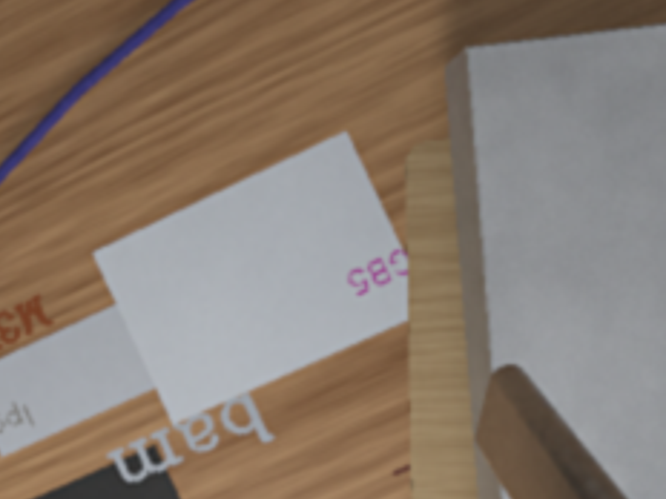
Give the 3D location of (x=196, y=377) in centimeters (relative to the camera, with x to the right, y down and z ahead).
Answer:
(-5.6, 5.2, 31.2)

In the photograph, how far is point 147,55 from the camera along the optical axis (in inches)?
12.24

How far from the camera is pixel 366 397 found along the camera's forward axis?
321mm

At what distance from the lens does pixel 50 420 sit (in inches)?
11.94

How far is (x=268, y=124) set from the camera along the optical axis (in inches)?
12.49

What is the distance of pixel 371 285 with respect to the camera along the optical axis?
0.32m

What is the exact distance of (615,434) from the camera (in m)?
0.30

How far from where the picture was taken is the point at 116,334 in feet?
1.01

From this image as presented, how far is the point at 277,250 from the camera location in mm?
317

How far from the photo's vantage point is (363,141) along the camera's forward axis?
0.32m
